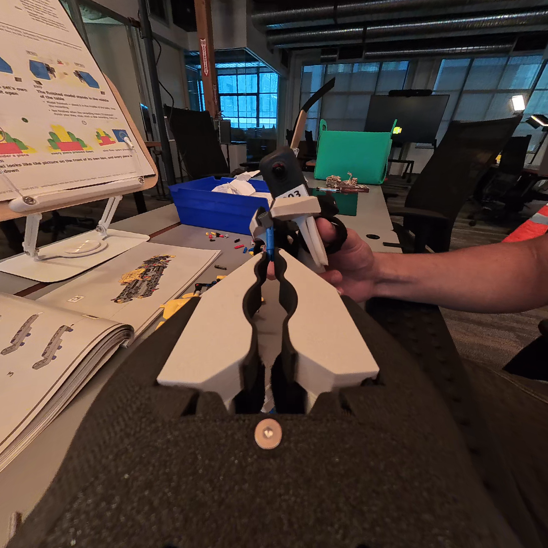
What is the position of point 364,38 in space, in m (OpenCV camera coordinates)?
(1.744, -4.553, 4.454)

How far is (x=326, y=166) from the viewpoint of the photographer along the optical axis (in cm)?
137.9

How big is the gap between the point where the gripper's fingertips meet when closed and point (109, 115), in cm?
52.9

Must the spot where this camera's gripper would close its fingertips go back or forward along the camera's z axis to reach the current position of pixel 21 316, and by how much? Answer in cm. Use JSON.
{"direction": "forward", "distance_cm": 10.7}

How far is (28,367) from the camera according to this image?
22.1 cm

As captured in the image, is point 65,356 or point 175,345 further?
point 65,356

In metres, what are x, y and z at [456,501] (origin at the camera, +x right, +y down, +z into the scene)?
(0.033, 0.041, 0.041)

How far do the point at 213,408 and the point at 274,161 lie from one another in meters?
0.270

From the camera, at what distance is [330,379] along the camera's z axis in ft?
0.213

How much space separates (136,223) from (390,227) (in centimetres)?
73.4

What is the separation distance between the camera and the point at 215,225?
615mm

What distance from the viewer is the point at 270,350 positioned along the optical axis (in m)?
0.277

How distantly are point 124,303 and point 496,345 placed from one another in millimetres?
1677

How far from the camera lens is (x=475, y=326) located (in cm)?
133.7

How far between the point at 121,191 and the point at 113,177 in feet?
0.084

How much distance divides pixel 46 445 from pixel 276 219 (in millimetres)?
258

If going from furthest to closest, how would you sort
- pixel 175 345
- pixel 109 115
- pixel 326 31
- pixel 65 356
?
pixel 326 31 → pixel 109 115 → pixel 65 356 → pixel 175 345

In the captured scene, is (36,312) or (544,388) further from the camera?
(544,388)

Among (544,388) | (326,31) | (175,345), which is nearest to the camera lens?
(175,345)

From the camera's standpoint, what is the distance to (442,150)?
1.178 meters

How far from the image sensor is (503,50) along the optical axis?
452.5 cm

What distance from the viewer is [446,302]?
30.0 cm

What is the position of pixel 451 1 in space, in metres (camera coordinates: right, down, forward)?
(2.634, -4.048, 3.420)

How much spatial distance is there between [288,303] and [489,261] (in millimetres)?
321

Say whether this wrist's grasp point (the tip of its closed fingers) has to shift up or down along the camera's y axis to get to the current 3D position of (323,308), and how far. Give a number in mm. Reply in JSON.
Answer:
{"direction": "down", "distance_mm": 28}

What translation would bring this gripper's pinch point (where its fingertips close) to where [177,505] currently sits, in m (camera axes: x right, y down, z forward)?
(-0.017, 0.055, -0.112)

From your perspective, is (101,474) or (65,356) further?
(65,356)
